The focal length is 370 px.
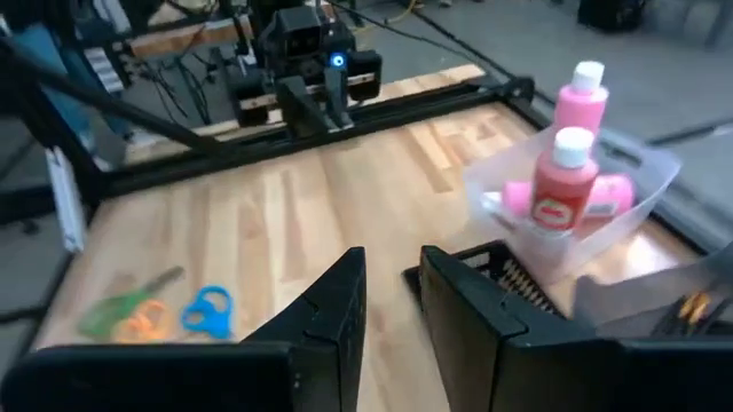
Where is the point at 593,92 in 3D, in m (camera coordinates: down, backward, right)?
(-0.122, -0.396, 0.245)

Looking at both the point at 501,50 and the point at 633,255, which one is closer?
the point at 633,255

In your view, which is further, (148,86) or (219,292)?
(148,86)

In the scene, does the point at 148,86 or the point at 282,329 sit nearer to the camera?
the point at 282,329

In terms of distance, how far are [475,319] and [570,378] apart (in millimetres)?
25

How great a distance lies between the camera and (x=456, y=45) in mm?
3248

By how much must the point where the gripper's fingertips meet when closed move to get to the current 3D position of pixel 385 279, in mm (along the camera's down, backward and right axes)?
(66, -320, 14)

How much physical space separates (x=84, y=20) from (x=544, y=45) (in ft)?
10.277

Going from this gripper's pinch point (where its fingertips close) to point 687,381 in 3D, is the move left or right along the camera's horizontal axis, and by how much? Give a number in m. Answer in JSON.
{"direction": "right", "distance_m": 0.022}

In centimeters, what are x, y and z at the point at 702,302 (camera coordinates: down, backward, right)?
(9.0, -34.4, 31.4)

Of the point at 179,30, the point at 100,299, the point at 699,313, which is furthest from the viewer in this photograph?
the point at 179,30

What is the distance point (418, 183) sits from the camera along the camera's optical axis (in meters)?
0.551

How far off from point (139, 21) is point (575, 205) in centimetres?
191.2

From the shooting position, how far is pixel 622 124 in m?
2.110

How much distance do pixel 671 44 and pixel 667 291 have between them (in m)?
3.405

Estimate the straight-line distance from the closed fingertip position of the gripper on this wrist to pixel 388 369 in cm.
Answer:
27.9

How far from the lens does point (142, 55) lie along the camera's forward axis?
148.0 cm

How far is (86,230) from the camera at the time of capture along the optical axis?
1.882 ft

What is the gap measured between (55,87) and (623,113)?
2591mm

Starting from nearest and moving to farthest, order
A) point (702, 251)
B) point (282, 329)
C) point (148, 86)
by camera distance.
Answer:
point (282, 329), point (702, 251), point (148, 86)

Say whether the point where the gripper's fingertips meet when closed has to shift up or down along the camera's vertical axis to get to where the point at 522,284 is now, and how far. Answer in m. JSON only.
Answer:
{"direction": "down", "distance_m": 0.056}

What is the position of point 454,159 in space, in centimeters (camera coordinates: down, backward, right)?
(-7.2, -58.3, 14.0)

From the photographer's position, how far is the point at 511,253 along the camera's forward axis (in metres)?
0.367

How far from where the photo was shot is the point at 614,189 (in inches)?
16.37

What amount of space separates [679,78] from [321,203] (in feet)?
9.560

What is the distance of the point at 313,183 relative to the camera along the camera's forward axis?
23.07 inches

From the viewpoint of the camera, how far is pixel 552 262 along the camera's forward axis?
37.0 centimetres
